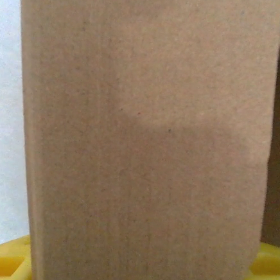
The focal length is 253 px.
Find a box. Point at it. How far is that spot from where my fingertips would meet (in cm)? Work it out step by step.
Where the fingertips would meet: at (130, 241), depth ≈ 9.3 cm
Box: at (151, 151), depth ≈ 4.9 cm
Ahead = object depth - fingertip depth = 4.9 - 9.3 = -4.4 cm
Right of the fingertips ≈ 0.4 cm
Down from the fingertips ≈ -3.4 cm
Total distance = √(ahead² + right² + down²) = √((-4.4)² + 0.4² + (-3.4)²) = 5.6 cm
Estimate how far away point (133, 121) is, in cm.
4.8
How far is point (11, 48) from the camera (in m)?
0.178
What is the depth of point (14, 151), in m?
0.189
